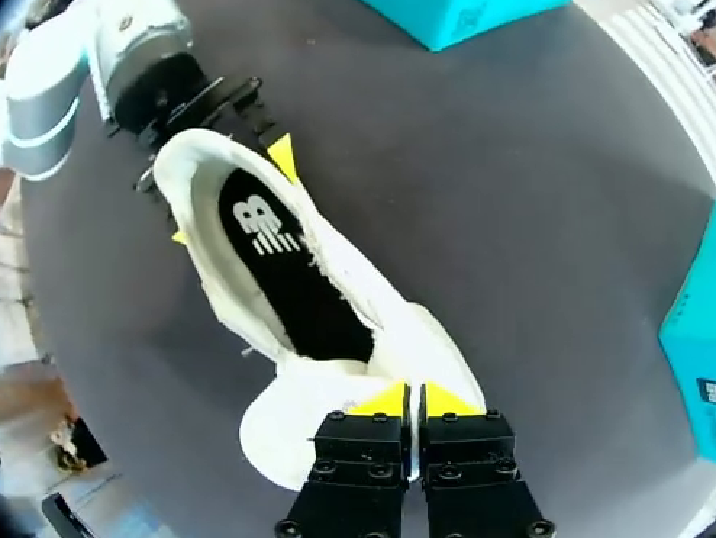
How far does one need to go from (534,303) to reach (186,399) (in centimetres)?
34.3

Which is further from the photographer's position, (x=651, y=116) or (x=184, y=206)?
(x=651, y=116)

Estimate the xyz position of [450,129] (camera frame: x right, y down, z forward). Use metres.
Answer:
(0.080, -0.128, 0.249)

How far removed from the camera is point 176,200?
0.165 m

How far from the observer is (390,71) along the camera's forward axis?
0.257 m

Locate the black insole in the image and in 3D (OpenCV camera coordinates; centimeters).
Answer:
[273, 241], at (-6.1, -1.9, 21.3)

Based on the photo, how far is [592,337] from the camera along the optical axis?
0.747ft

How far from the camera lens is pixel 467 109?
0.820 ft

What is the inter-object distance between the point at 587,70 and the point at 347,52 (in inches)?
11.95

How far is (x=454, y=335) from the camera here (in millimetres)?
237

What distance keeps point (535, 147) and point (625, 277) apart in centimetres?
17.0

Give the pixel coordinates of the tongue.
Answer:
[354, 385]

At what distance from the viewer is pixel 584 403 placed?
0.732 feet

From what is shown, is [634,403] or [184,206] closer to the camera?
[184,206]

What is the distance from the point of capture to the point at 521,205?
0.791ft

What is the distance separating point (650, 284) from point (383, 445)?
35.2 centimetres

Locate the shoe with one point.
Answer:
(410,335)

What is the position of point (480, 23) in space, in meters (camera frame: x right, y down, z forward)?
(0.117, -0.271, 0.234)

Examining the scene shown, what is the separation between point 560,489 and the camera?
0.216 m
